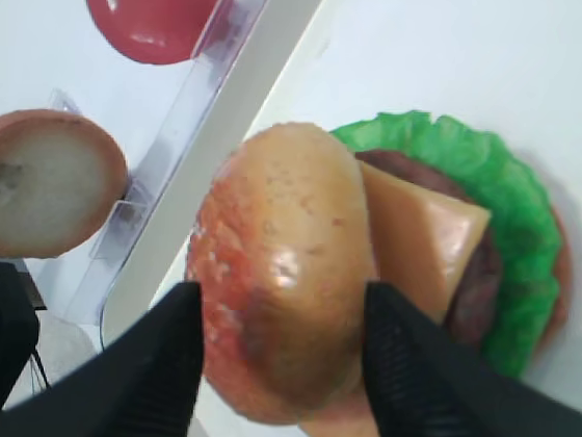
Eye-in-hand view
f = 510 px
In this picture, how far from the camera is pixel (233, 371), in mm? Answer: 127 mm.
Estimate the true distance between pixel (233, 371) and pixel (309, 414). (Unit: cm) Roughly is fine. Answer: 2 cm.
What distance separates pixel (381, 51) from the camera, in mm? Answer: 231 mm.
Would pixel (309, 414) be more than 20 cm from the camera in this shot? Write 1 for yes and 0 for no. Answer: 0
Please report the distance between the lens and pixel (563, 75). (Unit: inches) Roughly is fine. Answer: 7 in.
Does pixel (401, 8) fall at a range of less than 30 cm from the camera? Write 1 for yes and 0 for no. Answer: 1
